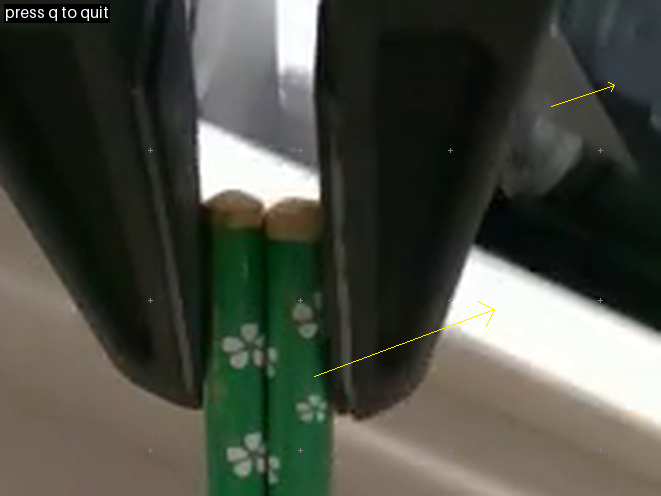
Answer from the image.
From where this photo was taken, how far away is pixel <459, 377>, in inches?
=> ~8.4 inches.
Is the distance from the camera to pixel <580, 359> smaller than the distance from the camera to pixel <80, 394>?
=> Yes.
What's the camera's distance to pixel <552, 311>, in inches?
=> ~8.0 inches.
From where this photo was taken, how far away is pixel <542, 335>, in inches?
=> ~8.0 inches.
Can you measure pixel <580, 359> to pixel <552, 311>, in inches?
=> ~0.4 inches.
